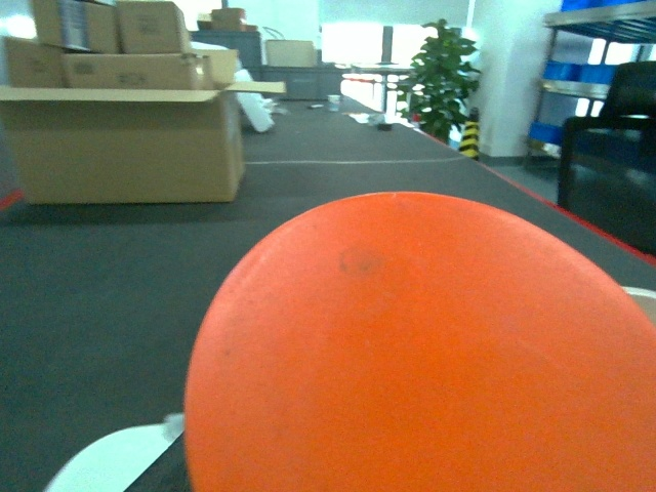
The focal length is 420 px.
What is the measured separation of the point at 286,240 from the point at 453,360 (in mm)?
37

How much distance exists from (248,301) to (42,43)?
106.8 cm

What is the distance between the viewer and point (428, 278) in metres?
0.072

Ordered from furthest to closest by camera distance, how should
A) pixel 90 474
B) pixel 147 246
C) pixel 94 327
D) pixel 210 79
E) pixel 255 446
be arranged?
pixel 210 79 → pixel 147 246 → pixel 94 327 → pixel 90 474 → pixel 255 446

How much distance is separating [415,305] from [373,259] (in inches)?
0.46

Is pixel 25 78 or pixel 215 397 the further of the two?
pixel 25 78

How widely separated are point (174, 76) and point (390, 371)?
37.86 inches

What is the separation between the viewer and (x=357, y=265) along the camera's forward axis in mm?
74

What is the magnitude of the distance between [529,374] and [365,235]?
3.6 centimetres

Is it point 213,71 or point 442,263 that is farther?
point 213,71

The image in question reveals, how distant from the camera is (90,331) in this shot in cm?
54.8

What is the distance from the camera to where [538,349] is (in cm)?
6.3

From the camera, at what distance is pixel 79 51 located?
880 mm

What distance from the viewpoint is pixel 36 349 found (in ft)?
1.689

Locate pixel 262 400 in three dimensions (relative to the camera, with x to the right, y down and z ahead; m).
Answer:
(-0.011, 0.021, 0.060)

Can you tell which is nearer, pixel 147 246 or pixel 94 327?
pixel 94 327

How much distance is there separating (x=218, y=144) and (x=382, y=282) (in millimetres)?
922

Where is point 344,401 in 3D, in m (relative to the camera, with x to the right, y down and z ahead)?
(0.001, 0.021, 0.059)

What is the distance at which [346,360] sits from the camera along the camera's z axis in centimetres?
6.3

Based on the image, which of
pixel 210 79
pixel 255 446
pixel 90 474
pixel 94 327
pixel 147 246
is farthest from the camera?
pixel 210 79

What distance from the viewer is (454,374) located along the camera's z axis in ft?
0.201

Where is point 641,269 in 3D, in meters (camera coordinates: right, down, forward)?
(0.555, 0.024, 0.756)

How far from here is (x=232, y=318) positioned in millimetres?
69
